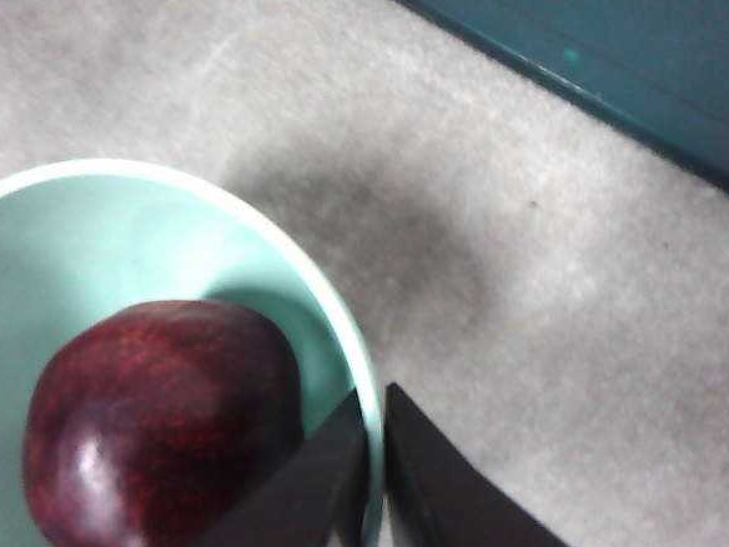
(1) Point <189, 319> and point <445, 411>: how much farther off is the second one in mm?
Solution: Just about 41 mm.
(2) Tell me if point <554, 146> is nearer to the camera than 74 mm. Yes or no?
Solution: No
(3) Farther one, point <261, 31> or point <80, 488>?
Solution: Point <261, 31>, it's more distant.
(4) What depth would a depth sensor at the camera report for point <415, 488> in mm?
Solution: I'd say 83 mm.
